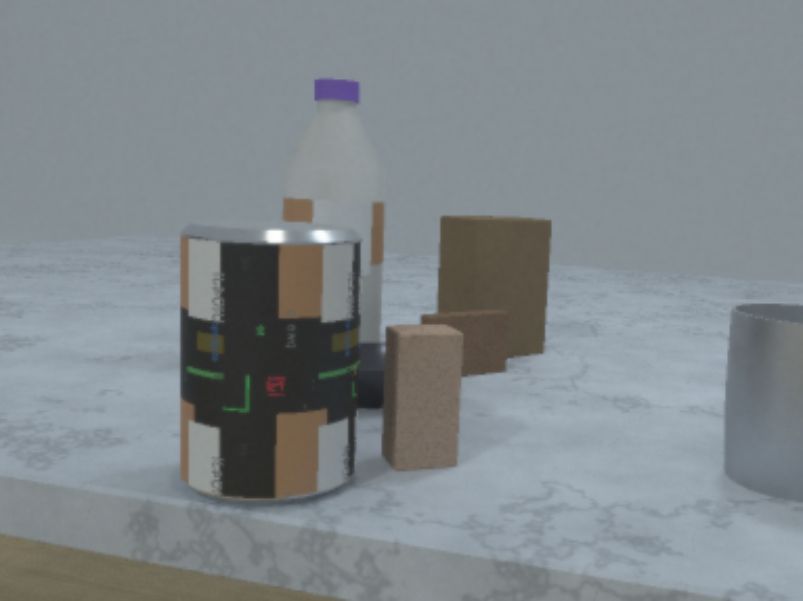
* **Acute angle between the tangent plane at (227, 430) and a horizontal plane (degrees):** 90
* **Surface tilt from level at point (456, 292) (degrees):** 90
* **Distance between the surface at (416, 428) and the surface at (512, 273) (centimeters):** 27.3
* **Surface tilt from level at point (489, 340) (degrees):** 90
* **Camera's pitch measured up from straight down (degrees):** 82
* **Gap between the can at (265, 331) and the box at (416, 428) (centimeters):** 1.8
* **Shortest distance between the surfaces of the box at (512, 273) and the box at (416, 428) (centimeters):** 21.2
